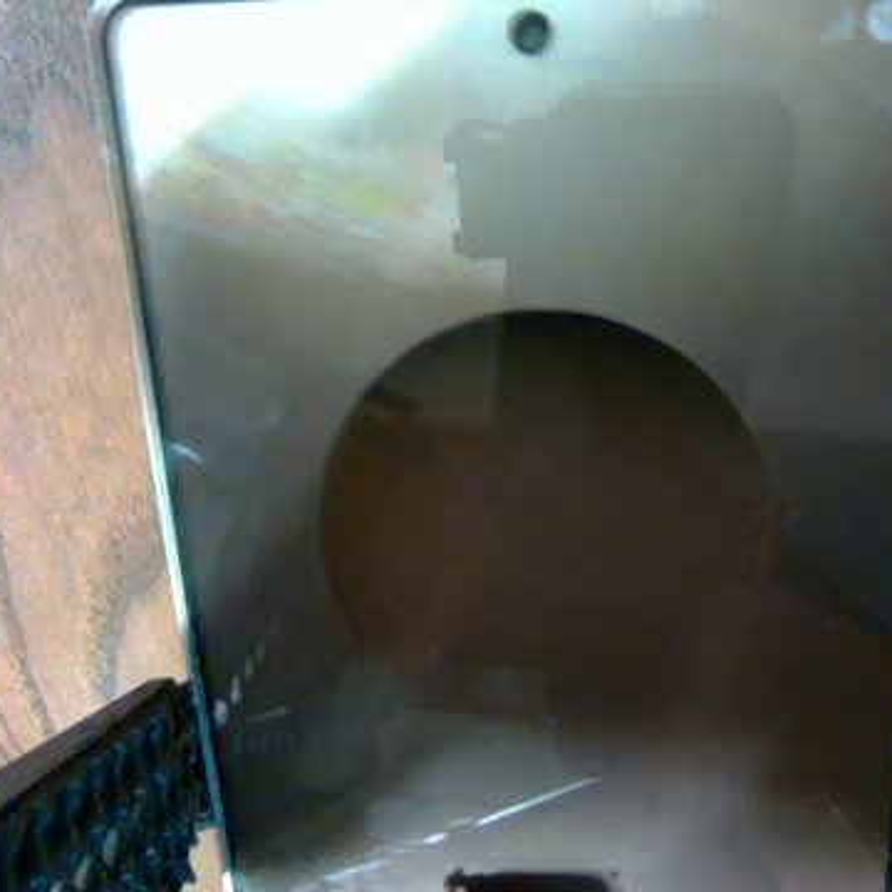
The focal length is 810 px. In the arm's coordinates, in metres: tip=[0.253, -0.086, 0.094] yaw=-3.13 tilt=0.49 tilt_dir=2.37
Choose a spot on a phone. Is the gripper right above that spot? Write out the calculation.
Phone: pixel (548, 236)
Where the gripper would land: (560, 731)
Gap right in the image ~ 0.008 m
Gap up in the image ~ 0.051 m
Image right, in the arm's axes = (cos(yaw), sin(yaw)) = (cos(-3.13), sin(-3.13)) = (-1.000, -0.012)
Image up, in the arm's axes = (-sin(yaw), cos(yaw)) = (0.012, -1.000)
Move = gap right * image right + gap up * image up = 0.008 * (-1.000, -0.012) + 0.051 * (0.012, -1.000) = (-0.007, -0.051) m
Target = tip + move = (0.253, -0.086) + (-0.007, -0.051) = (0.246, -0.137) m
Distance to move = sqrt((-0.007)**2 + (-0.051)**2) = 0.051 m
Lined up (within 0.02 m)? 0.051 >= 0.02, so no
